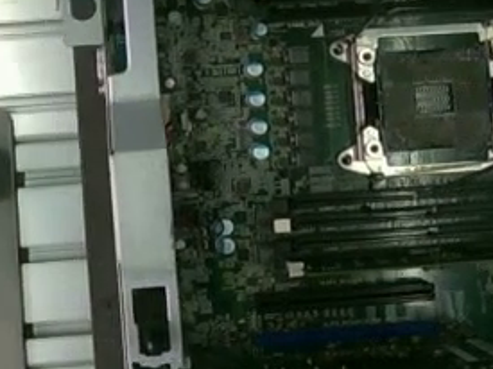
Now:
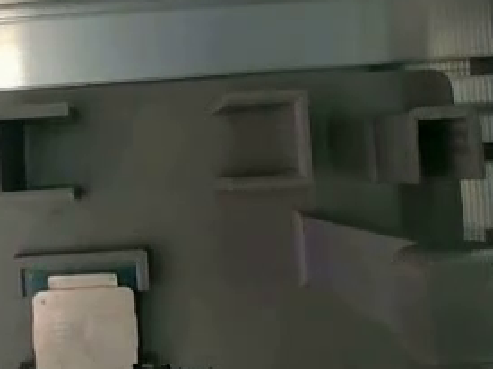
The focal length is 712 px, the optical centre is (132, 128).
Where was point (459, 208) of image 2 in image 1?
[14, 227]
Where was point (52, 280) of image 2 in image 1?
out of view
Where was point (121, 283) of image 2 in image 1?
out of view
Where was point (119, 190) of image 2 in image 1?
out of view
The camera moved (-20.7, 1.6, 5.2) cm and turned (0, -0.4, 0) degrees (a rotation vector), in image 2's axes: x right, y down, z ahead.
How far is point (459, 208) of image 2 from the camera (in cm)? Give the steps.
Match in image 1: (14, 227)
Lens distortion: small
Without the rotation = (14, 227) rotated by (0, 0.4, 0) degrees = (19, 227)
Disparity in x = 19 - 459 = -440 px
Pixels from centre = 19 - 132 = -113 px
Depth = (focal length * move right - pixels from centre * move ahead) / disparity = (712 * (-20.7) - (-113) * 5.2) / (-440) = (-14738.4 - (-587.6)) / (-440) = -14150.8 / (-440) = 32.2 cm
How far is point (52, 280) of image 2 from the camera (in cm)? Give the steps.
Match in image 1: out of view, so can't triangulate
Depth ≈ 29.7 cm
